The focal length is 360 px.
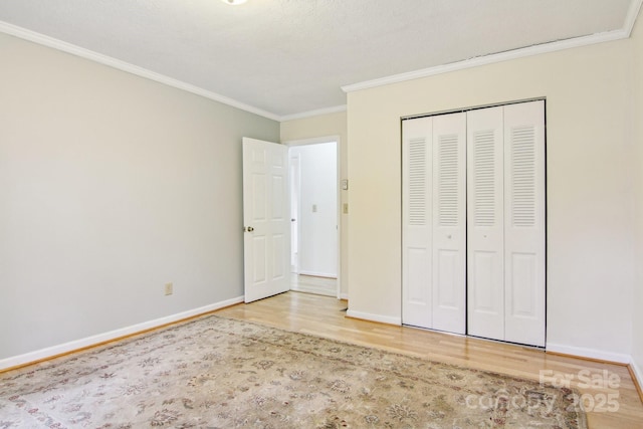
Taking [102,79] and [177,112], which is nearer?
[102,79]

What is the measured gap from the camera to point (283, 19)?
2.48 m

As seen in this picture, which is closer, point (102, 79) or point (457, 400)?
point (457, 400)

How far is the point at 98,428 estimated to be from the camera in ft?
6.15

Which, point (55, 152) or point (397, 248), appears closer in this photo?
point (55, 152)

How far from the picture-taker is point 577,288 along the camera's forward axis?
9.09ft

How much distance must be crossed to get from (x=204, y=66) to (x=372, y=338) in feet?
9.63

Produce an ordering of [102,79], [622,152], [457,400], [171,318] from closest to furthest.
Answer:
1. [457,400]
2. [622,152]
3. [102,79]
4. [171,318]

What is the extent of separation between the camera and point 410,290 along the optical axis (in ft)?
11.6

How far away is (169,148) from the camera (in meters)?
3.68

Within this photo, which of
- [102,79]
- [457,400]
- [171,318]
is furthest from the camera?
[171,318]

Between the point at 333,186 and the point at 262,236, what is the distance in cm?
203

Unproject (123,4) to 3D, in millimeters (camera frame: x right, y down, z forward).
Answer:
(-1275, -1350, 2293)

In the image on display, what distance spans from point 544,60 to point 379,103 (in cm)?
144

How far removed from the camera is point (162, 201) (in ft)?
11.8

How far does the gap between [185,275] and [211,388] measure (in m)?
1.79

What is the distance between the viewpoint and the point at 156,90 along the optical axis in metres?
3.55

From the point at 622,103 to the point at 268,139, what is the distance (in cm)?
381

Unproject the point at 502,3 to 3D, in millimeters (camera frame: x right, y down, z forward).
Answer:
(1168, -1358, 2297)

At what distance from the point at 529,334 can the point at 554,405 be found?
3.24ft

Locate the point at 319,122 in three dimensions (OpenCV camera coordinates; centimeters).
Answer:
(-2, -127, 488)

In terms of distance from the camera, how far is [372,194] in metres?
3.71

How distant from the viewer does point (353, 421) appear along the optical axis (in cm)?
194
